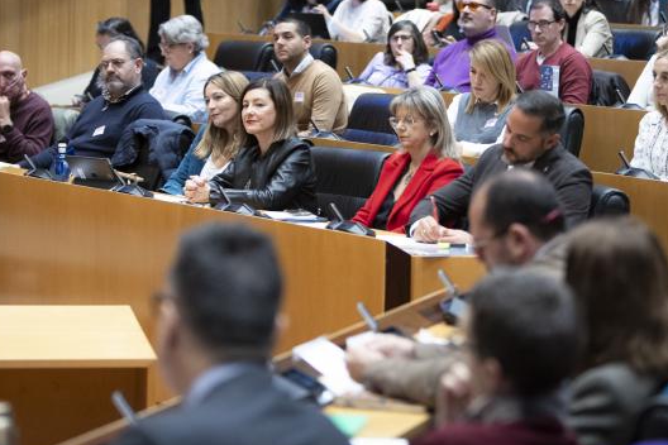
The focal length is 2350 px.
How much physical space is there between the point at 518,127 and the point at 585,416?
3.65 m

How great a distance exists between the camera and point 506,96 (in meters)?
10.4

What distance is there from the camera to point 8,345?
697 cm

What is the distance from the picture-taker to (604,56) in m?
14.3

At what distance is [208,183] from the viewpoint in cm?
902

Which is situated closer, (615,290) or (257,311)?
(257,311)

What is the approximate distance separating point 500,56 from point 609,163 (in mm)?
1184

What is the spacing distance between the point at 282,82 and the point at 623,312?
529 cm

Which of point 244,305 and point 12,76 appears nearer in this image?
point 244,305

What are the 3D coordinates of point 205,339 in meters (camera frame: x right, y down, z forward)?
(-0.17, 0.16, 3.13)

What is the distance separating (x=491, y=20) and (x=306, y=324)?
5143 mm

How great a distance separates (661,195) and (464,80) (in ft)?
12.5

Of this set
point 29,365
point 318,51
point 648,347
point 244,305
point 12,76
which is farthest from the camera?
point 318,51

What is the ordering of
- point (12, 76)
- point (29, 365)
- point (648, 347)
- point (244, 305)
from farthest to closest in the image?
point (12, 76) → point (29, 365) → point (648, 347) → point (244, 305)

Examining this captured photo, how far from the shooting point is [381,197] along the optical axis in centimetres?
899

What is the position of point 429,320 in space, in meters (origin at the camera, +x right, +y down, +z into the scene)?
(0.22, 0.23, 5.49)

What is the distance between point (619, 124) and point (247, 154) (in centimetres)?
225

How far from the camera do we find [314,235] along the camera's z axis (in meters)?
7.68

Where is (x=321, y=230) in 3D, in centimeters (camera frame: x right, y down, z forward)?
(-4, 3, 765)

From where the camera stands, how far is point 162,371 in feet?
10.7

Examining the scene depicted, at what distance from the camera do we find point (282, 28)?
12.4 metres

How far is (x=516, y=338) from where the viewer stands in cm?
332

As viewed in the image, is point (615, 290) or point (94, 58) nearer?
point (615, 290)
